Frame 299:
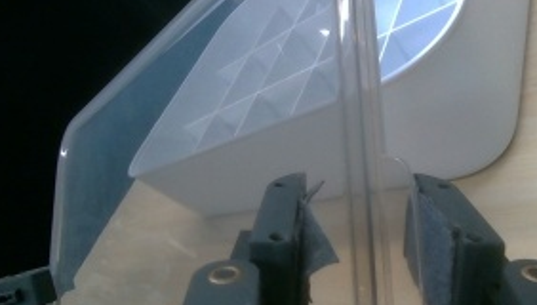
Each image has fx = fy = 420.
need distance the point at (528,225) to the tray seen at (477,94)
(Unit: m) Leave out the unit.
0.063
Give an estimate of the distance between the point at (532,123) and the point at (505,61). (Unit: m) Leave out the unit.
0.036
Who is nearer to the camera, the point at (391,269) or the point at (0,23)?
point at (391,269)
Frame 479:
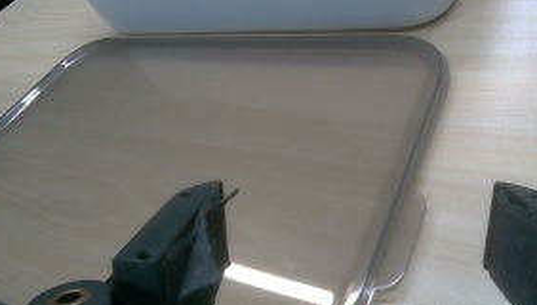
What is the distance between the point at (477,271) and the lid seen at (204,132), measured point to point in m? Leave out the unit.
0.162
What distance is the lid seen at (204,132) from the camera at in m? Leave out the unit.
0.243
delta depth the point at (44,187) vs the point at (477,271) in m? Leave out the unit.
0.131
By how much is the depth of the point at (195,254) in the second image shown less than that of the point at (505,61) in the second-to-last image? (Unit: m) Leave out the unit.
0.112
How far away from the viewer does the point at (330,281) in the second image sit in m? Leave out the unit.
0.156
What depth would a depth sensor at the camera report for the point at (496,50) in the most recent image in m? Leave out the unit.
0.199
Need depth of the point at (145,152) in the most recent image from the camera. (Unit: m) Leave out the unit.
0.251
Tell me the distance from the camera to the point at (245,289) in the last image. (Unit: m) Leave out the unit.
0.169
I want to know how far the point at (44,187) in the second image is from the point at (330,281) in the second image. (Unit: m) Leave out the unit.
0.195
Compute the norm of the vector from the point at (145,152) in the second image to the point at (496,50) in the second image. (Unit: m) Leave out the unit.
0.199
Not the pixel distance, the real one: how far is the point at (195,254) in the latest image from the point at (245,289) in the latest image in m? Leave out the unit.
0.096
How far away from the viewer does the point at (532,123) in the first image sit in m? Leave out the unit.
0.198
